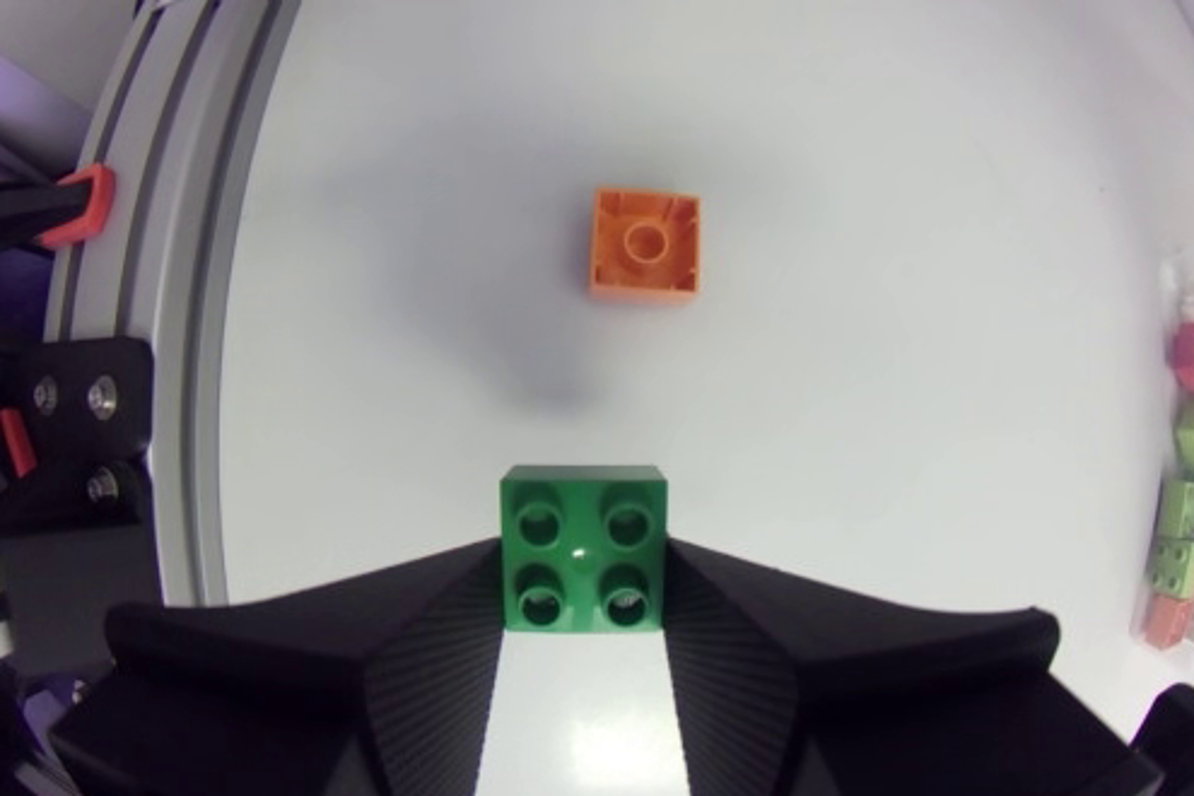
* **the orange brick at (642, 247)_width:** 3.2 cm
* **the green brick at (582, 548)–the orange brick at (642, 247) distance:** 9.7 cm
